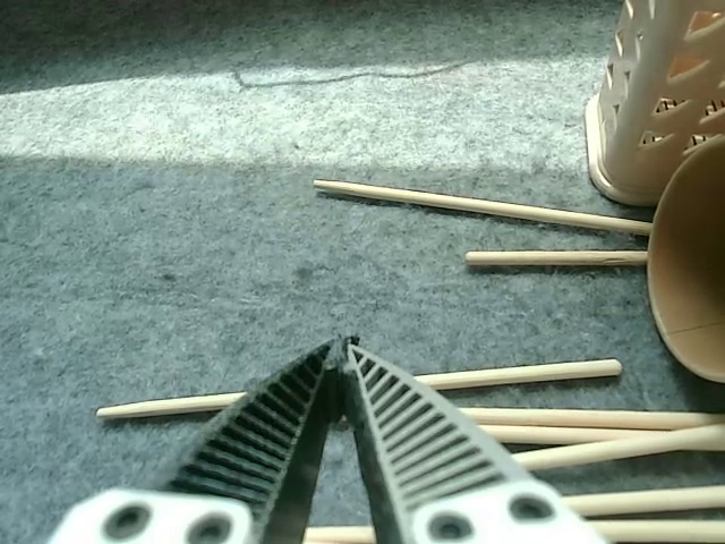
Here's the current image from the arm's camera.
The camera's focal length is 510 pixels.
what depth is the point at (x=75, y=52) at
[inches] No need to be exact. I'd say 14 inches.
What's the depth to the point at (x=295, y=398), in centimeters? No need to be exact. About 11 centimeters.
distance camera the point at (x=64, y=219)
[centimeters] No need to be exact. That's 26 centimeters.
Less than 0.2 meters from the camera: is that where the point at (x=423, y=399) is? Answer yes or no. Yes
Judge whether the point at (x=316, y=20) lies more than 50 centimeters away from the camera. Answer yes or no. No
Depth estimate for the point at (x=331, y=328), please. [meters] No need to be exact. Roughly 0.21 meters from the viewpoint.
